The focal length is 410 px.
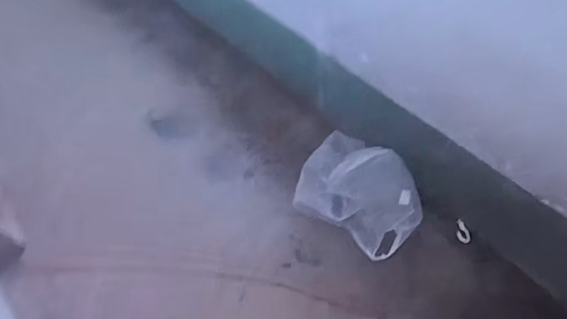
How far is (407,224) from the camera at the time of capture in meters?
1.324

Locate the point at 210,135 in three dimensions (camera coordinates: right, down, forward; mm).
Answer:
(-305, -102, 1724)

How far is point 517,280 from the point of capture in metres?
1.278

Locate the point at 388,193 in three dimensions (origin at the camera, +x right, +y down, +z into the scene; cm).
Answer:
(33.8, 11.1, 132.7)

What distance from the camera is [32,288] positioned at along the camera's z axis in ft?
4.807

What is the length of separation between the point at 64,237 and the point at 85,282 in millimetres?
308

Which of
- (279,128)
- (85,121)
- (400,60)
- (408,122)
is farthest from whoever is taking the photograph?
(85,121)

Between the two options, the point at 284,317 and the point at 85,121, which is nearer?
the point at 284,317

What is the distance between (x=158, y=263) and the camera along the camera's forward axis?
1.339m

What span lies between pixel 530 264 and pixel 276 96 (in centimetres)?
108.7

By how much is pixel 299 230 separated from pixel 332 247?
12.7 centimetres

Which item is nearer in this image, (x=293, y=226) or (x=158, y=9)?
(x=293, y=226)

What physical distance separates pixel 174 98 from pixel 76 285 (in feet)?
3.035

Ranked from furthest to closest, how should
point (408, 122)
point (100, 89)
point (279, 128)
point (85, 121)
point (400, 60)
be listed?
1. point (100, 89)
2. point (85, 121)
3. point (279, 128)
4. point (408, 122)
5. point (400, 60)

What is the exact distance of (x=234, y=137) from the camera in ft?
5.524

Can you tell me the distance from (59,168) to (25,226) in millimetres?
244

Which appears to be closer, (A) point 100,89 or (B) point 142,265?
(B) point 142,265

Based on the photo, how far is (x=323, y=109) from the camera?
1549 millimetres

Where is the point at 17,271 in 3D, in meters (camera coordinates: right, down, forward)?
(-0.934, 0.392, 1.445)

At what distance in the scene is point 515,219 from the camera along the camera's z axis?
48.05 inches

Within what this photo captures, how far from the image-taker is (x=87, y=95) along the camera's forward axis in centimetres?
206.6

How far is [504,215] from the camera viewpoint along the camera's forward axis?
4.061ft

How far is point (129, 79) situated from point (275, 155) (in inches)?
38.85
